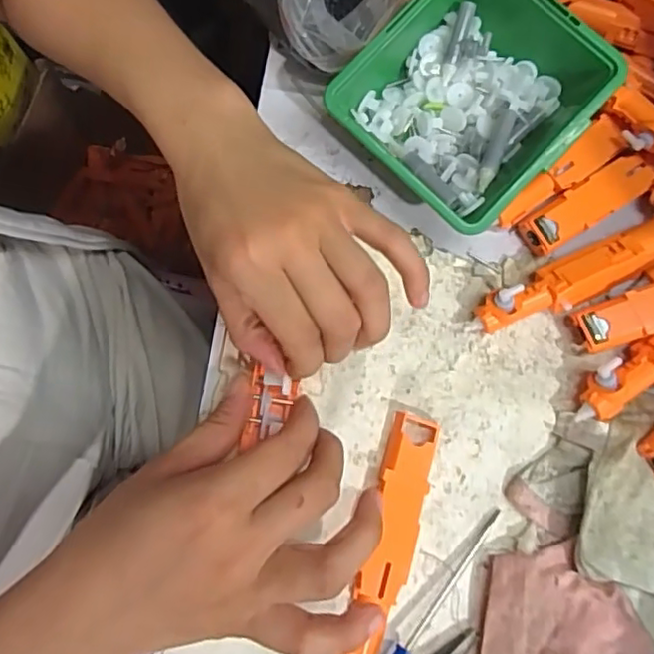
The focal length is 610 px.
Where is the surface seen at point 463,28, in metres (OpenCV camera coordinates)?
(0.079, -0.172, 0.322)

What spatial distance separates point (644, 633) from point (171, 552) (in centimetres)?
21.6

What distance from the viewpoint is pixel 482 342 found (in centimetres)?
33.9

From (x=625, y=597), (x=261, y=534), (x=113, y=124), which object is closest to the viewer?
(x=261, y=534)

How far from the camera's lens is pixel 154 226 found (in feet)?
3.13

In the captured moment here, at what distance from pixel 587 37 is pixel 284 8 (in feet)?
0.53

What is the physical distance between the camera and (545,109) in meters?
0.33

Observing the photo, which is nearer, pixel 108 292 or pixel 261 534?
pixel 261 534

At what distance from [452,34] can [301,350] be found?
204 millimetres

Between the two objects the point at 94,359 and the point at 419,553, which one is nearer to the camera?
the point at 419,553

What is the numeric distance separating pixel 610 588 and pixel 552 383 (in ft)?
0.30

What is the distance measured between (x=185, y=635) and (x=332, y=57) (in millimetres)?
270

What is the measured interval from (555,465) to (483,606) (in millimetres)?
74

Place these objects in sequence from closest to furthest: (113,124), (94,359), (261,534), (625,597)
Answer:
1. (261,534)
2. (625,597)
3. (94,359)
4. (113,124)

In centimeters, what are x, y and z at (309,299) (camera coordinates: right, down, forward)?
(-0.7, -1.4, 25.3)

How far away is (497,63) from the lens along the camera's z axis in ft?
1.07

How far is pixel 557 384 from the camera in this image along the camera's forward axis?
0.34 metres

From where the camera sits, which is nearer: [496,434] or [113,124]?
[496,434]

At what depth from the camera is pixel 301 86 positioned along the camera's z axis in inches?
13.60

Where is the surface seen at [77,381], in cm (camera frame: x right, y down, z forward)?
(-15.6, 2.8, 39.5)

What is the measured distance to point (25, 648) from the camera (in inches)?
10.40

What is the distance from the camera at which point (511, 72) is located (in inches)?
12.74

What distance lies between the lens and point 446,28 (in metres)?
0.33
